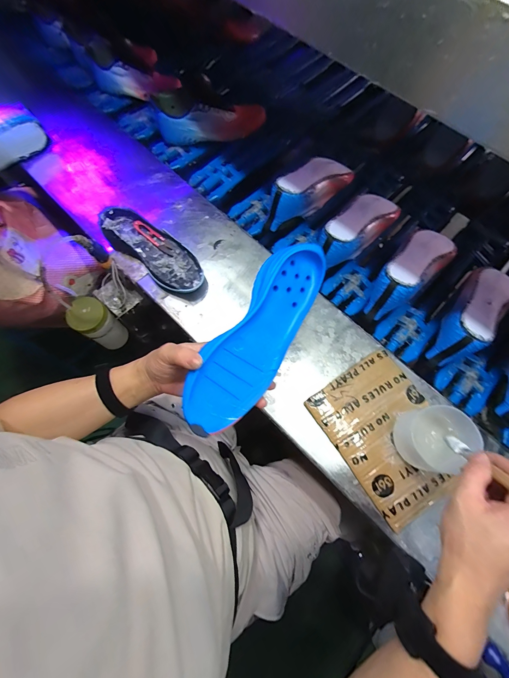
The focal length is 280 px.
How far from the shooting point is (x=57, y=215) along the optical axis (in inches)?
36.42

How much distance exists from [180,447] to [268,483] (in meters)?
0.247

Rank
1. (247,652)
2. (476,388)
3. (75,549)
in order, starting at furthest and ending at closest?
1. (247,652)
2. (476,388)
3. (75,549)

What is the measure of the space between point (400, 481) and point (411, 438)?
68mm

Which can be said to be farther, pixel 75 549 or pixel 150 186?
pixel 150 186

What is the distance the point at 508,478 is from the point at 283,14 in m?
0.547

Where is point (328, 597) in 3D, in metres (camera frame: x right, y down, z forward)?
(0.272, 0.955, 1.031)

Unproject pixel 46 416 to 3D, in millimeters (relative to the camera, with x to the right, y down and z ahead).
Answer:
(-279, 104, 374)

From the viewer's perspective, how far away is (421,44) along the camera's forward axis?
0.799ft

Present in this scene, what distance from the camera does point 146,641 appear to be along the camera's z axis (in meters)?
0.183

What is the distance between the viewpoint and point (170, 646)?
18.9 centimetres

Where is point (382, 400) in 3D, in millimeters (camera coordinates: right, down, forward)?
(217, 104, 473)

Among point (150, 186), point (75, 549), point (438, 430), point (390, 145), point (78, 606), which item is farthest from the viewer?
point (390, 145)

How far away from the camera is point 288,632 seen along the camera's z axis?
1028 mm

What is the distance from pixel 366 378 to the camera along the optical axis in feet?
1.594

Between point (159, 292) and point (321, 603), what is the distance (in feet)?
4.107

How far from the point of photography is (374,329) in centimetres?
56.9

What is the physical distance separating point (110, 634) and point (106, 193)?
0.715 metres

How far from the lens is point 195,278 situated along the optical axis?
1.802 ft

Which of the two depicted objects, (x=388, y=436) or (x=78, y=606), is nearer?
(x=78, y=606)

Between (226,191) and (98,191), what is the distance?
0.944ft

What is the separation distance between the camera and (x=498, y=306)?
1.665 feet
